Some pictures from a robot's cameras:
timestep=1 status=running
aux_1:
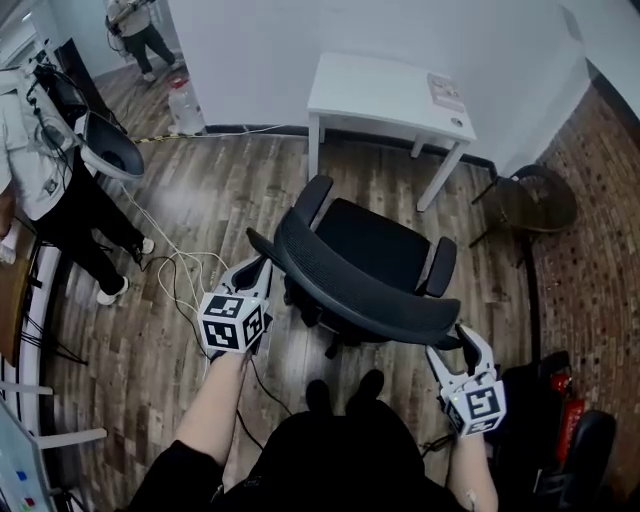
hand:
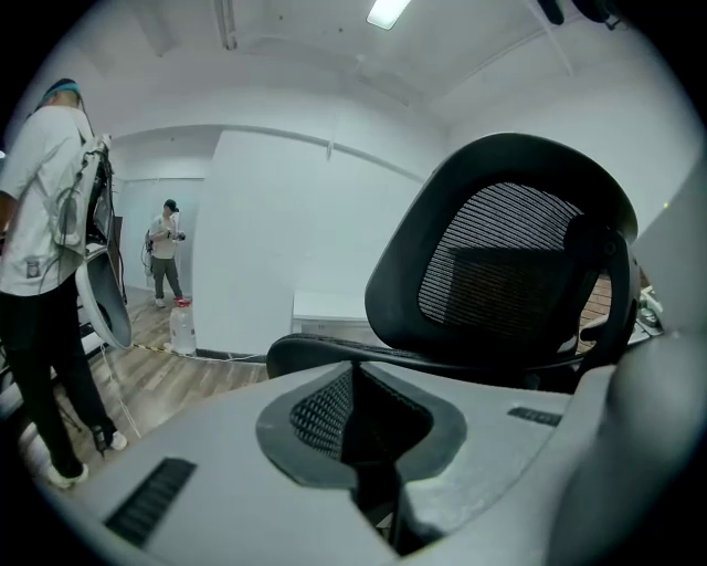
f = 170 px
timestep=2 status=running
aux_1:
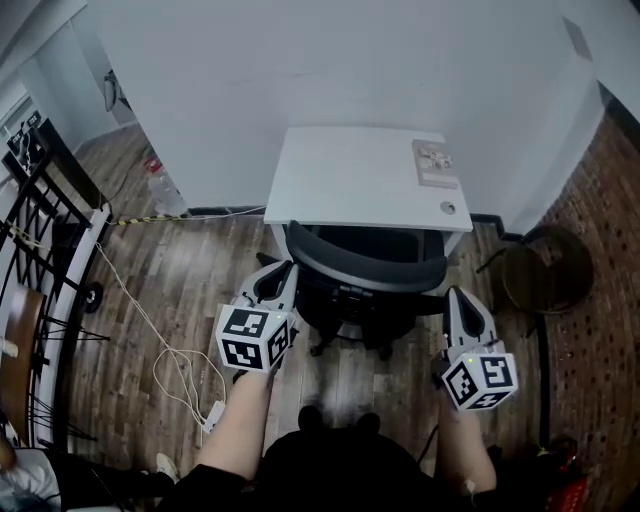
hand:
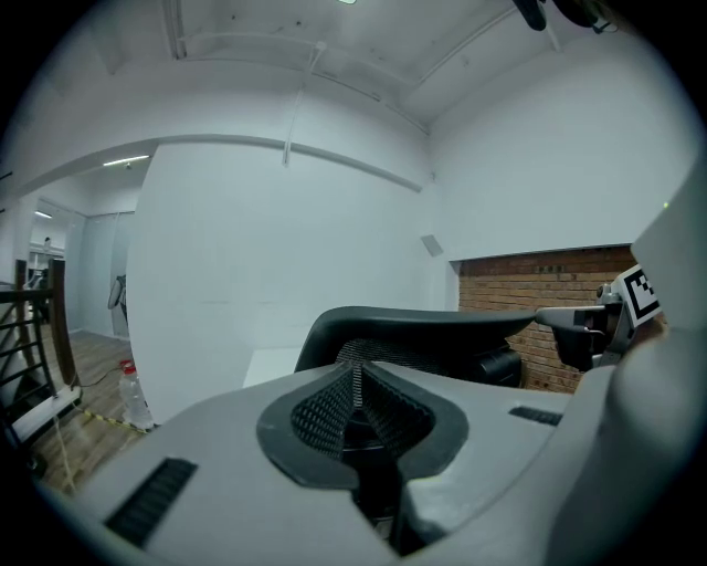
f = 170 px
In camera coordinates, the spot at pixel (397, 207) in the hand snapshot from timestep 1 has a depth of 5.5 feet.
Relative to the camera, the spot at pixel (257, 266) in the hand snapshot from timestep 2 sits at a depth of 3.1 feet.
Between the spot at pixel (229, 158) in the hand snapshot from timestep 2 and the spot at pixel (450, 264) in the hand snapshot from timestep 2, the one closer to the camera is the spot at pixel (229, 158) in the hand snapshot from timestep 2.
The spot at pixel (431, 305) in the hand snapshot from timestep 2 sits 5.0 feet from the camera.
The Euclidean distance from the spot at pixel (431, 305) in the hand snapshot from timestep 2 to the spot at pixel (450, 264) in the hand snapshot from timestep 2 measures 1.4 feet.
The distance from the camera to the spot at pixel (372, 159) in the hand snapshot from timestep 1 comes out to 4.8 feet.
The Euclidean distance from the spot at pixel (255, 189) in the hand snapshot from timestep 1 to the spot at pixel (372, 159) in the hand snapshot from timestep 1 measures 3.8 feet.
